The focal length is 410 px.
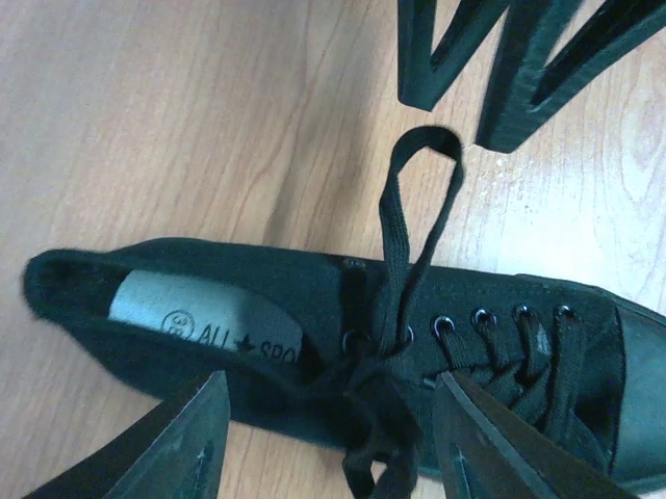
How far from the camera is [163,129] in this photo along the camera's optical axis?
0.20 metres

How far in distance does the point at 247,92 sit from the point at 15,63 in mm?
119

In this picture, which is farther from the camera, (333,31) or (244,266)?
(333,31)

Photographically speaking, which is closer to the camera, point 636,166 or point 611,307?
point 611,307

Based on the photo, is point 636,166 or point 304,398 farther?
point 636,166

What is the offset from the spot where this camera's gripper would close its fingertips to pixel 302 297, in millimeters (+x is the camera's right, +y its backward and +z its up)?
(-10, -42, 19)

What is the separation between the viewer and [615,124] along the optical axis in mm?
219

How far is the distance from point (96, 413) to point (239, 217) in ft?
0.35

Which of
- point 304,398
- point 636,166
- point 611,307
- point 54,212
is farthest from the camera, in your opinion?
point 636,166

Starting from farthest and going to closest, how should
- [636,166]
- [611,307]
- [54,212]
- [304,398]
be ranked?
[636,166] → [54,212] → [611,307] → [304,398]

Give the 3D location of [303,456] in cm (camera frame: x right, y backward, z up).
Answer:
(-1.1, -17.8, -9.0)

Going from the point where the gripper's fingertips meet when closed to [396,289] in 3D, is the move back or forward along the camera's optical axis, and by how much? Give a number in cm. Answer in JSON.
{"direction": "forward", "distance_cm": 3.3}

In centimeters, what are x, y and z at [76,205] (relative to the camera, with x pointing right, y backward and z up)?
(-12.2, -19.4, 2.2)

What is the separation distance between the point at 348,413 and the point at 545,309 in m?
0.09

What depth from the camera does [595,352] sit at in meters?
0.15

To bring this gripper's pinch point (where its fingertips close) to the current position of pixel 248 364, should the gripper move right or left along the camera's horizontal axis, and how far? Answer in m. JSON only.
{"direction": "left", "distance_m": 0.029}

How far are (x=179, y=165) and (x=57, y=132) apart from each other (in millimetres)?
64

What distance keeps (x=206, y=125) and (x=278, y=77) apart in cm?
4.6

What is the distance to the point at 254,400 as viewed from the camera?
14.5 centimetres

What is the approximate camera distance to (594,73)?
0.12 meters

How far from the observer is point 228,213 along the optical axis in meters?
0.20

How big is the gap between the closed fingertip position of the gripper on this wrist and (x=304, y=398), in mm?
42

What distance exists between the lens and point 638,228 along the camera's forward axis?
20.7 cm

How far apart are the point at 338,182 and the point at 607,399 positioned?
143 mm

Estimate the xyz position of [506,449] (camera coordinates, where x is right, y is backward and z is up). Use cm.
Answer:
(2.7, -6.2, -3.0)

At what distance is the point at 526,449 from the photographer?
6.1 cm

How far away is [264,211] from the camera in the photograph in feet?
0.65
